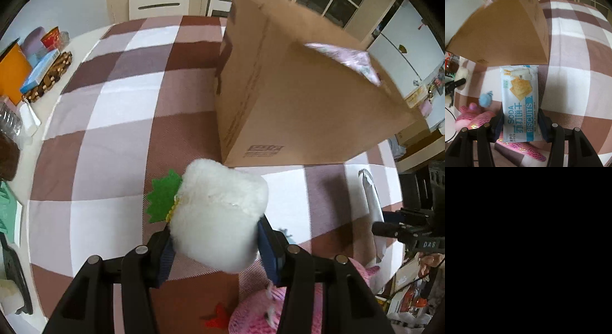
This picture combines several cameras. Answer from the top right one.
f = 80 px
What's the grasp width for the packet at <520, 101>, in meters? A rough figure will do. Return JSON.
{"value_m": 0.05}
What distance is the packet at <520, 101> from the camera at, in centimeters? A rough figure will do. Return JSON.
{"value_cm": 11}
